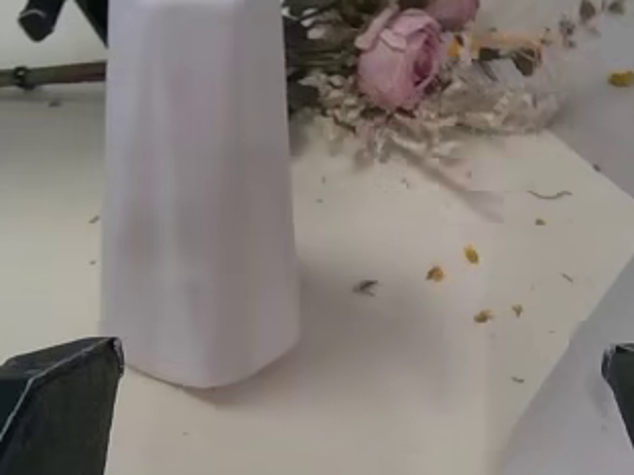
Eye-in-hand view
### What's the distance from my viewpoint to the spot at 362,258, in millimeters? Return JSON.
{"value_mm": 358}

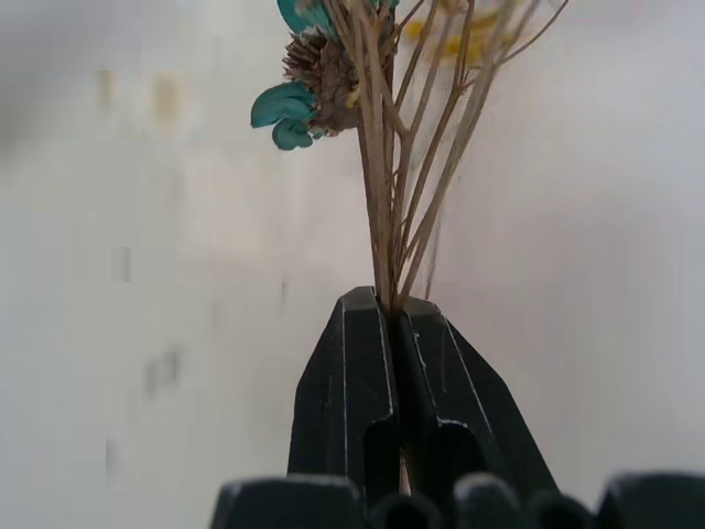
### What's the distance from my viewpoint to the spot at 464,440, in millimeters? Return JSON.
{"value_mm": 61}

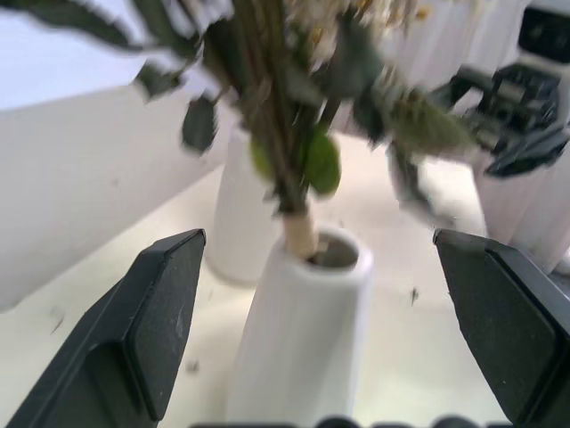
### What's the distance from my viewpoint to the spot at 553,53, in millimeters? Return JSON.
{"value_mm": 235}

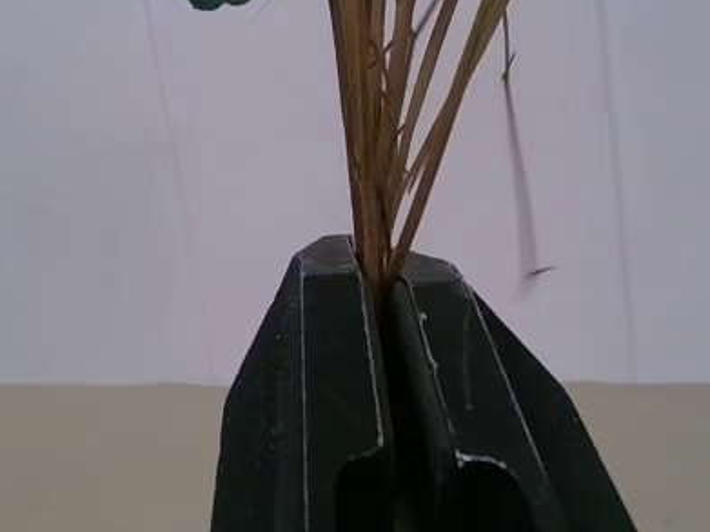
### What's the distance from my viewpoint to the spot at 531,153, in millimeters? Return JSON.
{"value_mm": 558}

